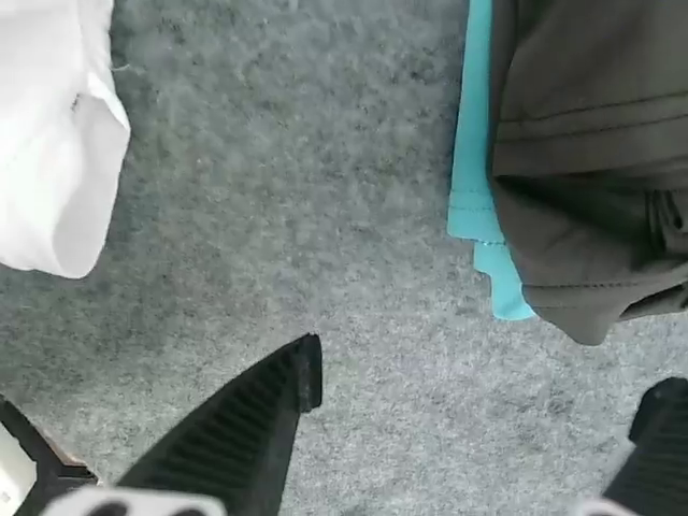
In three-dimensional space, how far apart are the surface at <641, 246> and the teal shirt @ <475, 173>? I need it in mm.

62mm

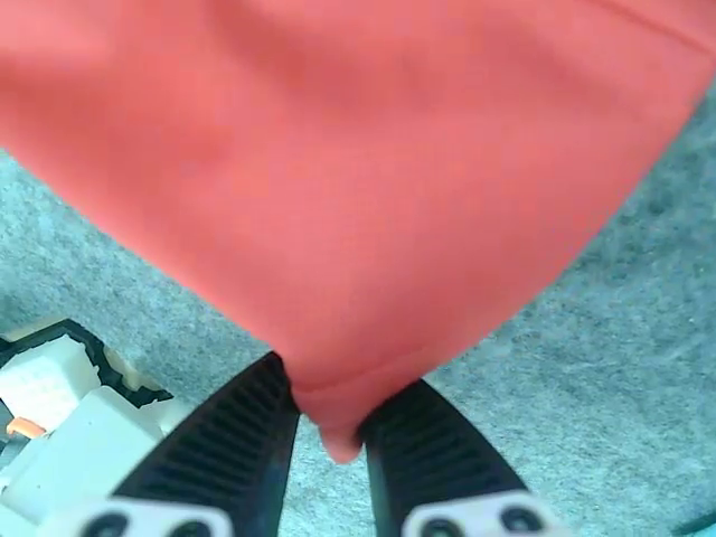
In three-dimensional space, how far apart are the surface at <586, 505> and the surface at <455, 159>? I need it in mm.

165mm

